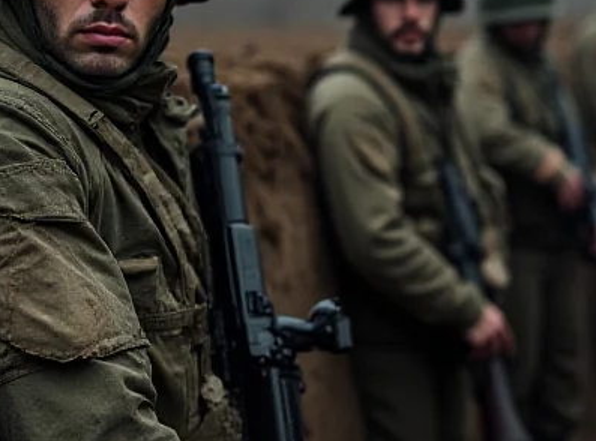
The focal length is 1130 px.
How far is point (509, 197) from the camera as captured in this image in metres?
6.26

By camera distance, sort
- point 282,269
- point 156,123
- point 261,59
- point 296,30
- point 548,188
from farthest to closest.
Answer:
1. point 296,30
2. point 548,188
3. point 261,59
4. point 282,269
5. point 156,123

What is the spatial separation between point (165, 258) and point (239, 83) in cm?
199

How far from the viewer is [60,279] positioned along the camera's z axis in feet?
6.72

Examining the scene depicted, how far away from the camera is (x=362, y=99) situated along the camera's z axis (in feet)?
14.5

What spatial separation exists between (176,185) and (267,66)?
2.27 metres

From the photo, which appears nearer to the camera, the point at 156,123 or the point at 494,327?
the point at 156,123

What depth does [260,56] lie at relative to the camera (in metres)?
5.18

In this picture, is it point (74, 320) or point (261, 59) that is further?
point (261, 59)

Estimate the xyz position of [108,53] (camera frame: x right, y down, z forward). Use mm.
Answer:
(-404, -358, 2420)

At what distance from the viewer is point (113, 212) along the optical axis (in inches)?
92.1

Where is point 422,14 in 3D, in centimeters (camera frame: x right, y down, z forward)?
(53, -88, 473)

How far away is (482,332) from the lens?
4.54 m

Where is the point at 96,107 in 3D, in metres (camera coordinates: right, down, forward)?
(-0.43, -0.24, 2.43)

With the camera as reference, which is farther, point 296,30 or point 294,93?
point 296,30

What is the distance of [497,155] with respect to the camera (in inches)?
239

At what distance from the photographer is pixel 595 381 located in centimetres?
792

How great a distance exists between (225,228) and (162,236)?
49 cm

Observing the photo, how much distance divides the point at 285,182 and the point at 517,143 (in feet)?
6.47

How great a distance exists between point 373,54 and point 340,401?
1.42m

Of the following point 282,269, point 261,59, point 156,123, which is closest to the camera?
point 156,123

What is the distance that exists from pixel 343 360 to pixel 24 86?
2566 millimetres

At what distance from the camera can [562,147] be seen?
644 centimetres
